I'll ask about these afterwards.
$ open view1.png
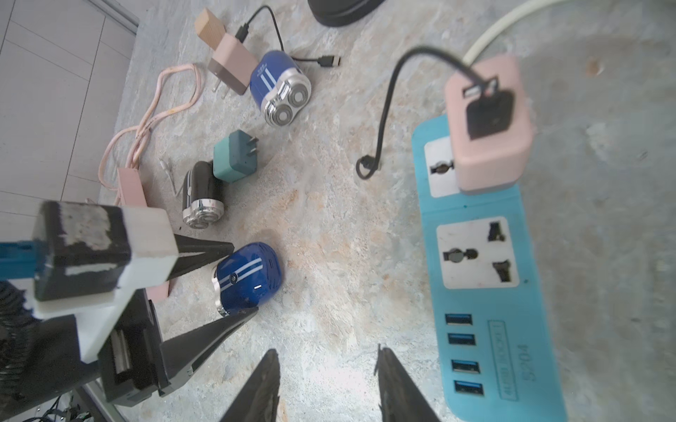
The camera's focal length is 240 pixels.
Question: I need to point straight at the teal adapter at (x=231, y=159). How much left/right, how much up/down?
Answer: Left by 10.6 centimetres and up by 3.1 centimetres

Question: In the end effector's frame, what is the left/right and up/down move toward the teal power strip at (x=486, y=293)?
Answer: Right by 8.3 centimetres and up by 0.1 centimetres

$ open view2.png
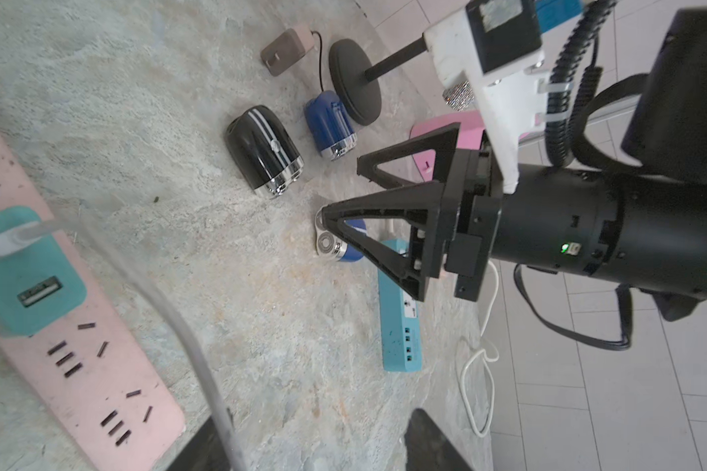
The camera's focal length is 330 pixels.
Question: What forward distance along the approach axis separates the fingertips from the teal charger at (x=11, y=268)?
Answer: Around 3.7 centimetres

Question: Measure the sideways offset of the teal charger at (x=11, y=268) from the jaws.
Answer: Left by 10.9 centimetres

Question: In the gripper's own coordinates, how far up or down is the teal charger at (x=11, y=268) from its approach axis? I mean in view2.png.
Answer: Up by 2.4 centimetres

